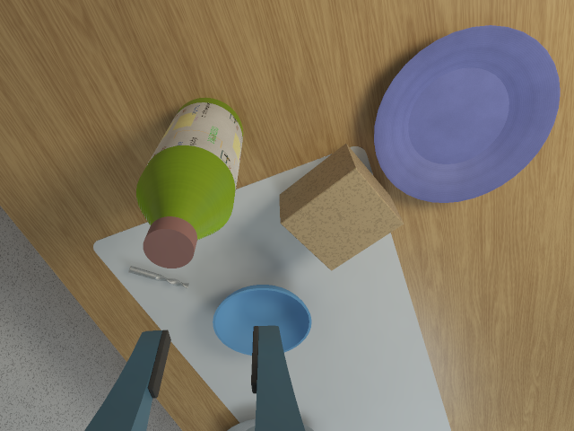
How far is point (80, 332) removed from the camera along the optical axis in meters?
0.919

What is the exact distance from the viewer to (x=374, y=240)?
15.88 inches

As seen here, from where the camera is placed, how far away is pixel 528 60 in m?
0.354

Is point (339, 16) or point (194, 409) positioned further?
point (194, 409)

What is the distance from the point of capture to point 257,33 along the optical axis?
1.141 feet

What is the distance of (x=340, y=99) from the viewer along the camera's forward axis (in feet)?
1.253

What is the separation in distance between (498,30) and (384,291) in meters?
0.318

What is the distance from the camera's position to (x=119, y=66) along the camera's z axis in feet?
1.177

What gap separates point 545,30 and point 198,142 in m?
0.320

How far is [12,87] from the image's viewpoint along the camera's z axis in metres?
0.365

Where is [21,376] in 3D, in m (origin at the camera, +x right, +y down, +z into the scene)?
(-0.490, 0.297, 0.738)

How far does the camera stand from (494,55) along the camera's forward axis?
35.5 centimetres

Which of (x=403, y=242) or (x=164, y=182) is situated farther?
(x=403, y=242)

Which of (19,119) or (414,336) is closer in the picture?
(19,119)

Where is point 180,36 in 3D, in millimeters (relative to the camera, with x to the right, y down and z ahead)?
(-92, -155, 347)

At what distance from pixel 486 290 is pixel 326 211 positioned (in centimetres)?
28.8

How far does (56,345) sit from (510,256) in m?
0.864

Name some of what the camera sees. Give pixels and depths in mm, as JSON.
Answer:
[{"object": "plate", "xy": [466, 114], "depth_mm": 391}, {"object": "box", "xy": [338, 209], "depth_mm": 382}, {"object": "bowl", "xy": [261, 312], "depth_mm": 529}, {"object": "bottle", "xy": [190, 180], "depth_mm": 261}]
